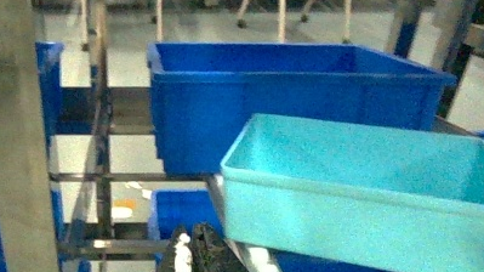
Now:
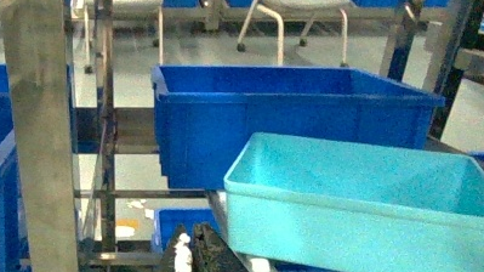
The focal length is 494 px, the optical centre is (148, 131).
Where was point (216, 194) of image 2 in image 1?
[213, 178]
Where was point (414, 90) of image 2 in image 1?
[421, 68]
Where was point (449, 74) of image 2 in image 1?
[458, 51]
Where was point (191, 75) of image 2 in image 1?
[188, 53]
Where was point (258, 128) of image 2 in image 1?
[258, 108]
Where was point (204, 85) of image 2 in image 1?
[202, 63]
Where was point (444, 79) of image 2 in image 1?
[453, 56]
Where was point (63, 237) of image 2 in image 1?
[41, 235]
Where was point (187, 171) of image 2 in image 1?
[183, 154]
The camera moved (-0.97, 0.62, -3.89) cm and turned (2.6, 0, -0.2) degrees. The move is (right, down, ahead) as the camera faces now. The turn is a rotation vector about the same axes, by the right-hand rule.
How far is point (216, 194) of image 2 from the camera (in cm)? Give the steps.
Match in image 1: (213, 178)
Lens distortion: small
With the camera's turn undone = (213, 178) rotated by (-2.6, 0, 0.2) degrees = (213, 201)
Disparity in y = 201 - 194 = 7 px, too small to triangulate
Depth ≈ 86.3 cm
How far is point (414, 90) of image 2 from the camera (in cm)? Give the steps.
Match in image 1: (421, 68)
Lens distortion: small
With the camera's turn undone = (421, 68) rotated by (-2.6, 0, 0.2) degrees = (420, 92)
Disparity in x = 420 - 414 = 6 px, too small to triangulate
Depth ≈ 89.4 cm
